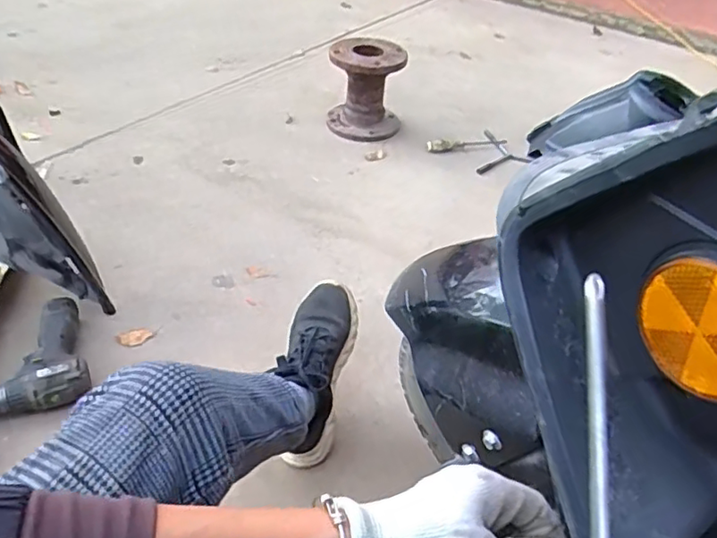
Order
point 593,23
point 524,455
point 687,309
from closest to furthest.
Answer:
point 687,309
point 524,455
point 593,23

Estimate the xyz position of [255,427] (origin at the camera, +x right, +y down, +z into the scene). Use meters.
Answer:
(-0.090, 0.138, 0.525)

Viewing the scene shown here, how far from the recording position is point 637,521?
0.266m

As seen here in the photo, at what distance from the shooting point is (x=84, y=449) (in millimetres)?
381

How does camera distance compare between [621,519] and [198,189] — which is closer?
[621,519]

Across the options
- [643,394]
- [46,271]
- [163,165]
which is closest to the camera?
[643,394]

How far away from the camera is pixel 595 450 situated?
0.706 ft

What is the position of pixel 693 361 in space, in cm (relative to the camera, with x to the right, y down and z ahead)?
(12.8, 3.5, 23.1)

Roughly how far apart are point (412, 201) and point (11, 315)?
775mm

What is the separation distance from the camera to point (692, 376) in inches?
9.16

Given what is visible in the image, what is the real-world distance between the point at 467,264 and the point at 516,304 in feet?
1.066

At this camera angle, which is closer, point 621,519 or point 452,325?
point 621,519

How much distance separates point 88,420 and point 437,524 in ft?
0.774

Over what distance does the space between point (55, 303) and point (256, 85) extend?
0.970 meters

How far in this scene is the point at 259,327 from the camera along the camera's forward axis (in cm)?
98.2

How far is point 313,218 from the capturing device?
122.5 cm

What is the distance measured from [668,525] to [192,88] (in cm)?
176.3

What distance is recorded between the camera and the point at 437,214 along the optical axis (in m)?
1.187

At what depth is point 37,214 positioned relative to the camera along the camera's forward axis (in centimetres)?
99.4

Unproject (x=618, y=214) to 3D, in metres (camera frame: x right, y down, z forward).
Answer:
(0.110, -0.023, 0.255)

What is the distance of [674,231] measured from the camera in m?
0.233

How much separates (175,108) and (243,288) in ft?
2.378

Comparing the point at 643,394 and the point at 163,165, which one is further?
the point at 163,165
